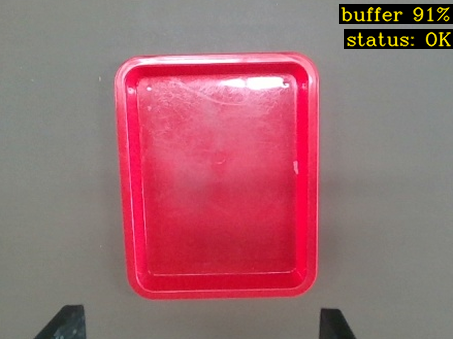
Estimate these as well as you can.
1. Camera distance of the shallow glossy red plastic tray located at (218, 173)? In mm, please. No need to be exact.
Approximately 563mm
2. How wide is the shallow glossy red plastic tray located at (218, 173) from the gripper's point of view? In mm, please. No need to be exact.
Approximately 266mm
